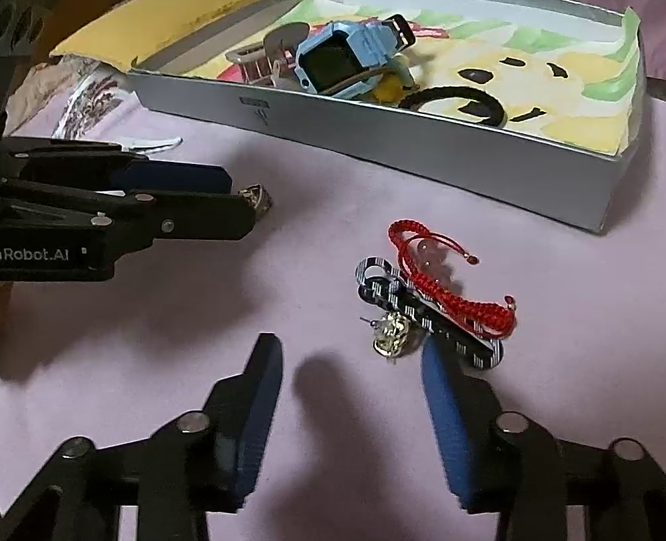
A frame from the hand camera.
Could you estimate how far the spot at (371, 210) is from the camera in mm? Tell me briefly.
Around 178 mm.
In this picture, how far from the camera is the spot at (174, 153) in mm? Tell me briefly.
Looks like 246 mm.
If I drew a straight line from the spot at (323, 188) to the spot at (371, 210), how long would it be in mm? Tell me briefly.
Around 29 mm.
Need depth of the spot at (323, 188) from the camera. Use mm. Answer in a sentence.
I'd estimate 193 mm.
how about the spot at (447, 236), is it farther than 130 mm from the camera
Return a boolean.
true
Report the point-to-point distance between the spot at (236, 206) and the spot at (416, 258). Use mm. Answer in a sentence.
They're about 75 mm apart.
